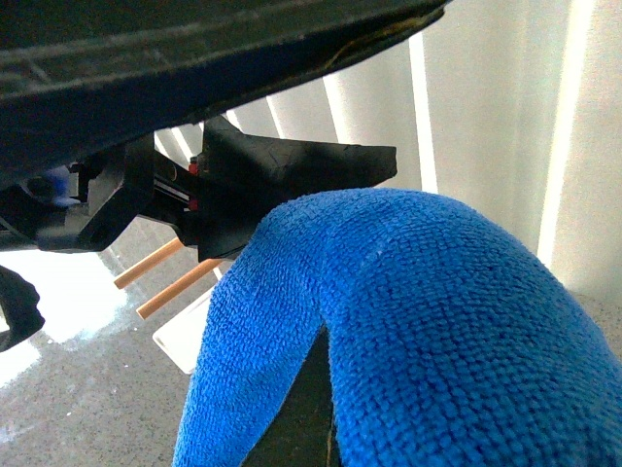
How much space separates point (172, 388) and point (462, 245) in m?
0.50

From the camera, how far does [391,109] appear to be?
1.728 feet

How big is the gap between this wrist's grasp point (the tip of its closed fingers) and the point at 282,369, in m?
0.02

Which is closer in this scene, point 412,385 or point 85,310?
point 412,385

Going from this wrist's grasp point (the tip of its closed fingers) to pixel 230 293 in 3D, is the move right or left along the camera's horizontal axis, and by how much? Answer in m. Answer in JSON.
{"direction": "left", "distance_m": 0.032}

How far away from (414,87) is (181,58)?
435 millimetres

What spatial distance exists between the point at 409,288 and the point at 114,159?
10.3 centimetres

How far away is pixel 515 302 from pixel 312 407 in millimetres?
42

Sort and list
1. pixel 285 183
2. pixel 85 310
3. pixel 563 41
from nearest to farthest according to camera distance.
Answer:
pixel 285 183, pixel 563 41, pixel 85 310

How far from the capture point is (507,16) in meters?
0.37

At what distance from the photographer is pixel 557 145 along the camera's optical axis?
1.254 feet

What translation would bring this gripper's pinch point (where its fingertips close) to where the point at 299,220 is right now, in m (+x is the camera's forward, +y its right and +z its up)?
(0.011, -0.011, 0.028)

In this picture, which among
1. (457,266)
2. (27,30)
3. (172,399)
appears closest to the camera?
(27,30)

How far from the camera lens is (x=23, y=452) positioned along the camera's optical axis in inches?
18.49

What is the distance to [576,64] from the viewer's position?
0.32m

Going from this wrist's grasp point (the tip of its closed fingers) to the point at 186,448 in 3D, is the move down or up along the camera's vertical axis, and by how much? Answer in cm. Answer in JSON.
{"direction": "down", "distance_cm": 4.1}

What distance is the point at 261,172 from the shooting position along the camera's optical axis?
0.567 feet

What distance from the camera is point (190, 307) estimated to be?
1.972 feet

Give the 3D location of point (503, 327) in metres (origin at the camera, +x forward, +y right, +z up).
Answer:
(0.067, 0.033, -0.015)

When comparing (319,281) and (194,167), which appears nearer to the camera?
(319,281)

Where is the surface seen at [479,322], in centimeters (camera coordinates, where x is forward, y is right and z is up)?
(6.6, 2.9, -1.5)

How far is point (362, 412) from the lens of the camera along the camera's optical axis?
0.06m

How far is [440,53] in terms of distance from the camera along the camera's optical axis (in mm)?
404

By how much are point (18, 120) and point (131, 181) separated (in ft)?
0.25

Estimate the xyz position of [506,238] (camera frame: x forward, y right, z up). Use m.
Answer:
(0.086, 0.044, 0.000)

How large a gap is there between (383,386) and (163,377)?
20.21 inches
